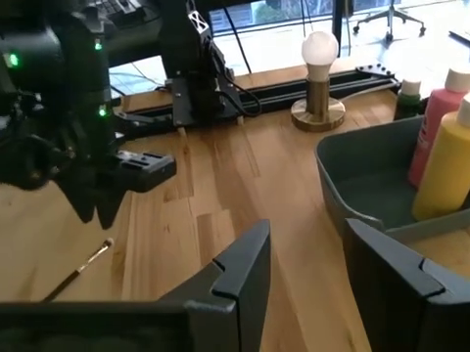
If the gripper moved sideways into the yellow bottle at <466, 132>, which side of the gripper, right or left, would trail behind the contact, as the camera sees it? Format: JSON -> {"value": "left"}
To slide the yellow bottle at <466, 132> to the horizontal centre of the photo, which way should it move, right or left? Format: JSON -> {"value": "left"}
